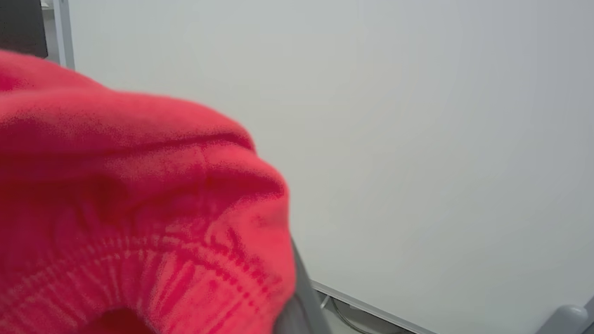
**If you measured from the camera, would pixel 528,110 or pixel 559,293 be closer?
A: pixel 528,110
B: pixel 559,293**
A

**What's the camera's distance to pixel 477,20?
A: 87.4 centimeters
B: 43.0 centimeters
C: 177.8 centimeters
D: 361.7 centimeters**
B

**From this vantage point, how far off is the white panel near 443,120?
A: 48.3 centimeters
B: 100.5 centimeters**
A

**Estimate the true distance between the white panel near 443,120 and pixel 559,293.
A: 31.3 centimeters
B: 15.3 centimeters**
A

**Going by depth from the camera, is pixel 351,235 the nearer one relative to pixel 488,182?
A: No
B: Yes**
A

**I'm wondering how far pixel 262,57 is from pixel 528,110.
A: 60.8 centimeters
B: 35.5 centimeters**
B

